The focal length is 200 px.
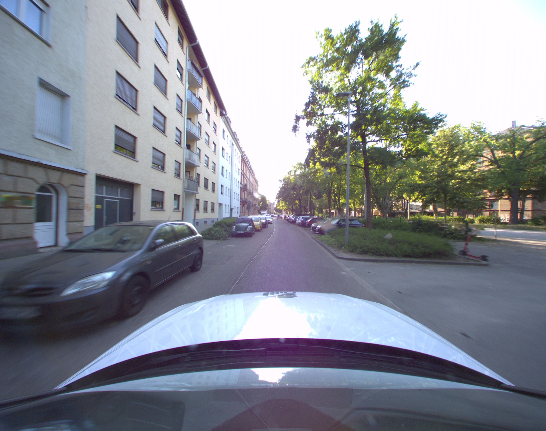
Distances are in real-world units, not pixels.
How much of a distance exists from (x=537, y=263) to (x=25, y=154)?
57.0 ft

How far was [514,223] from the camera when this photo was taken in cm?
2927

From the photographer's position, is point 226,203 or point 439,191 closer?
point 439,191

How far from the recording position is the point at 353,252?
27.1 ft

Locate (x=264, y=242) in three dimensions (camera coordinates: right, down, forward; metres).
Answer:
(-0.71, 1.62, 11.66)

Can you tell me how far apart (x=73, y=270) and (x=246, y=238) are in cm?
1120

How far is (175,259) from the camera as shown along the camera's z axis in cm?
448

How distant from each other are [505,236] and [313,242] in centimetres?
1568

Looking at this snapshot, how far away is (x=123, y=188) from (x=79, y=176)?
3104 millimetres

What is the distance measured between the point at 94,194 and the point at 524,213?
2947 inches

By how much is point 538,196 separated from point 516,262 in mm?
48408

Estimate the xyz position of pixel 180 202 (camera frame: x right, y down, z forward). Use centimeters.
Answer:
(-833, -96, 1771)

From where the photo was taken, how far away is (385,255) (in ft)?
25.1

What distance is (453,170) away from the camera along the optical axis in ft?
48.6

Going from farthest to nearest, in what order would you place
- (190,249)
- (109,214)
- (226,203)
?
1. (226,203)
2. (109,214)
3. (190,249)

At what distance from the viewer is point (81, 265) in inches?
112

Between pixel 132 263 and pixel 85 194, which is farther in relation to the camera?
pixel 85 194

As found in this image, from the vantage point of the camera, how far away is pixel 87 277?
9.05 ft

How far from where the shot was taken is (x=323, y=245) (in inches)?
394

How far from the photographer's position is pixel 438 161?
1478 cm

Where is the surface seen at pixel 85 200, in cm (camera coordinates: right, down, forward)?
(-800, -59, 853)

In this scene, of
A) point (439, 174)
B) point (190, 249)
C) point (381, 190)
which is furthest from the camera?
point (381, 190)

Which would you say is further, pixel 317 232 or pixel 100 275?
pixel 317 232
